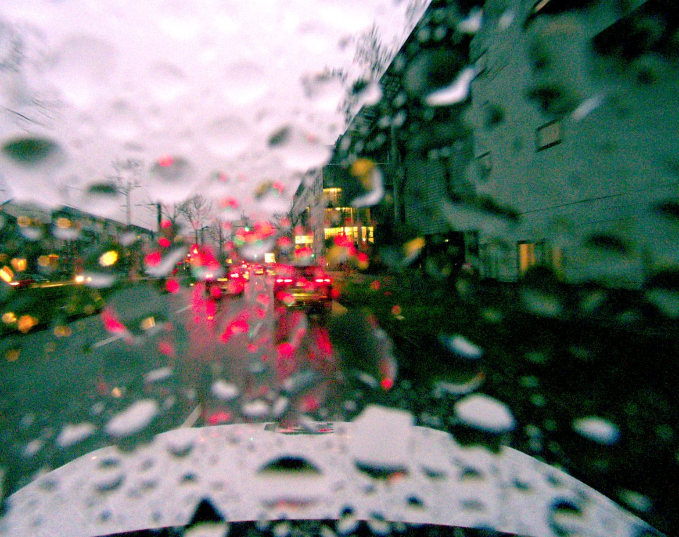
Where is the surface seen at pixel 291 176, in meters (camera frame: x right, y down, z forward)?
(-5.49, -9.86, 45.62)

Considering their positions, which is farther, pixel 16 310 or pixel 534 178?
pixel 534 178

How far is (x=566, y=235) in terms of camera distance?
1991 cm

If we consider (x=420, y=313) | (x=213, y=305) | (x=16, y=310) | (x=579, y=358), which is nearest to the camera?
(x=579, y=358)

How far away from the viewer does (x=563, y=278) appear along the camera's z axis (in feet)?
66.7

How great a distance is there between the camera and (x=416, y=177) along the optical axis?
4178 cm

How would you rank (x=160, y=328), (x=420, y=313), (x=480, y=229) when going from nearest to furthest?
1. (x=160, y=328)
2. (x=420, y=313)
3. (x=480, y=229)

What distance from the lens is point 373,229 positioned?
252 ft

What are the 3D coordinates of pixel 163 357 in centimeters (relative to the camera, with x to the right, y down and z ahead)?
(-305, 149, 700)

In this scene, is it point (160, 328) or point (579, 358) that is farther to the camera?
point (160, 328)

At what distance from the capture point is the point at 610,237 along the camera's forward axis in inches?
694

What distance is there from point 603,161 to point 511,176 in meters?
6.12

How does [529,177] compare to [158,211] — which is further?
[158,211]

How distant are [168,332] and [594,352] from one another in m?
8.12

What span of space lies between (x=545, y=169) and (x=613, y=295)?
26.7 ft

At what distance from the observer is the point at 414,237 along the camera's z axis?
46320mm

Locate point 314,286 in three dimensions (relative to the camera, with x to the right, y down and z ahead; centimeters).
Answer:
(-84, 52, 1263)

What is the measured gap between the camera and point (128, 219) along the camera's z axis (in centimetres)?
2177

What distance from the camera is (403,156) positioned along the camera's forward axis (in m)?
9.14

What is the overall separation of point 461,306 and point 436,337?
4842 millimetres

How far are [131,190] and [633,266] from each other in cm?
2301

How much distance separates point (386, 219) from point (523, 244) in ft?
166

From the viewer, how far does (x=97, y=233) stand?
1781 inches
